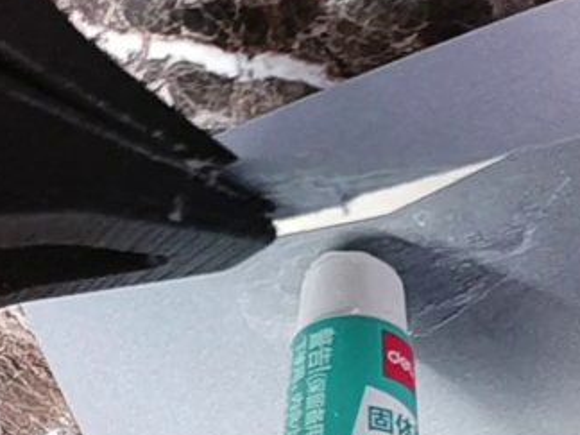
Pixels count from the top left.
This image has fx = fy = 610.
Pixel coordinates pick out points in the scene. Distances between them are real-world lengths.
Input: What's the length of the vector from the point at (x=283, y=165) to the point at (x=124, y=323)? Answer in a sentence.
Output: From the point at (x=283, y=165) to the point at (x=124, y=323) it is 6.2cm.
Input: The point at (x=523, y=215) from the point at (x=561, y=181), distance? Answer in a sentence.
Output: The Euclidean distance from the point at (x=523, y=215) to the point at (x=561, y=181) measures 1.0cm.
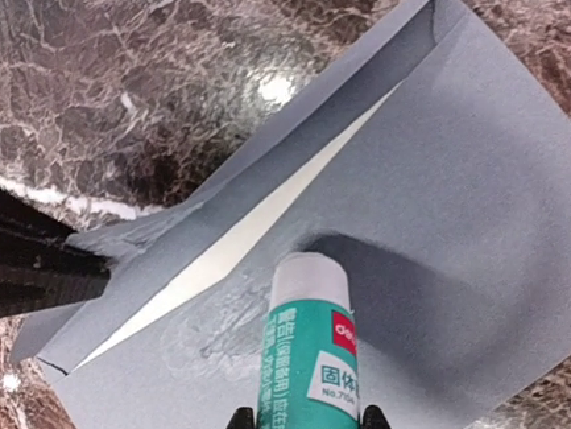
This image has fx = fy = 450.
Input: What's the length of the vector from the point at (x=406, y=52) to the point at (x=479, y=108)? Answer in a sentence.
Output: From the point at (x=406, y=52) to the point at (x=479, y=108) it is 2.6cm.
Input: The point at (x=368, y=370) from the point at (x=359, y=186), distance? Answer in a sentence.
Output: The Euclidean distance from the point at (x=368, y=370) to the point at (x=359, y=186) measures 5.5cm.
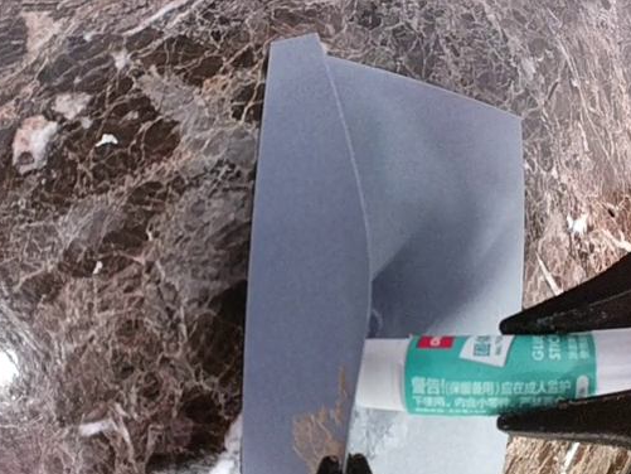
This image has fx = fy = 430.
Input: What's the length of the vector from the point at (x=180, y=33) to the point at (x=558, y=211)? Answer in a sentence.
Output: From the point at (x=180, y=33) to the point at (x=558, y=211) it is 17.2cm.
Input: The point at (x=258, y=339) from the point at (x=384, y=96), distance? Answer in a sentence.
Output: The Euclidean distance from the point at (x=258, y=339) to the point at (x=384, y=96) measures 9.2cm.
